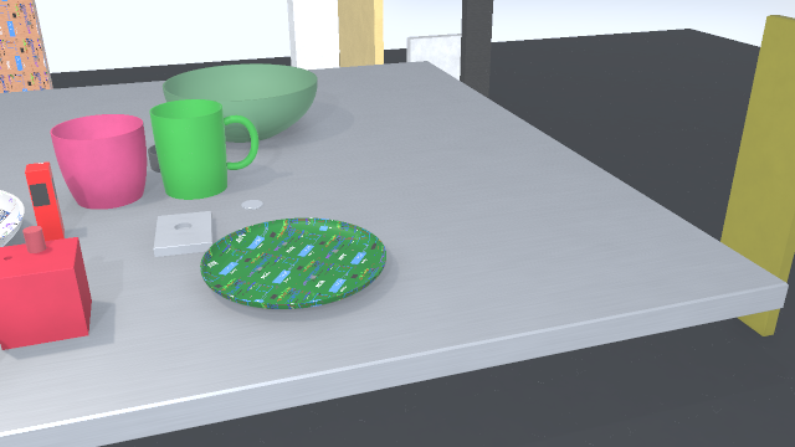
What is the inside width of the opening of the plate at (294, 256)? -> 7.2 inches
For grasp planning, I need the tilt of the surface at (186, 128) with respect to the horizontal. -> 89°
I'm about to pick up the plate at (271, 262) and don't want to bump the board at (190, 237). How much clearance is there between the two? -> 0.5 inches
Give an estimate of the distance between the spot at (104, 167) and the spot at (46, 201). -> 3.5 inches
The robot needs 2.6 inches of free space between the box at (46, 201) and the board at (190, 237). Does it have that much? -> Yes
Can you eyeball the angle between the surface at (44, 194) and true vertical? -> 0°
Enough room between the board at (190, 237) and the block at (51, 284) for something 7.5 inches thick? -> No
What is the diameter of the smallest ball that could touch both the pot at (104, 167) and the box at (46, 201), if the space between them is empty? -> 2.0 inches
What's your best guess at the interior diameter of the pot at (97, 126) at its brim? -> 4.0 inches
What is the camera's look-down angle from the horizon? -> 25°
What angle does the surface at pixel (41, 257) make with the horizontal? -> 2°
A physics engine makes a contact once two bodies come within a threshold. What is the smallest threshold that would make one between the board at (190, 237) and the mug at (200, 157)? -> 2.5 inches
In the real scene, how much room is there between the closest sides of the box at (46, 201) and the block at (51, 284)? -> 5.7 inches
